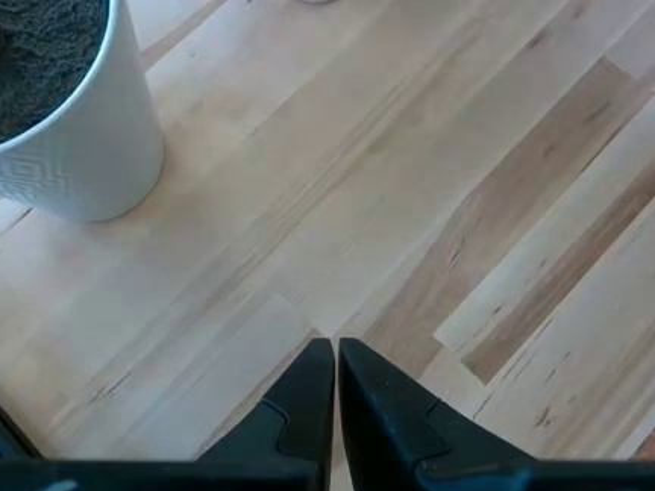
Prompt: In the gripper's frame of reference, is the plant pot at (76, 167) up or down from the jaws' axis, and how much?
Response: Up 1.0 inches

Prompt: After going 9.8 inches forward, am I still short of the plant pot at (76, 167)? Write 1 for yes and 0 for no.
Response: 0

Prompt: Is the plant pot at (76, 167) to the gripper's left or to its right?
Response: Left

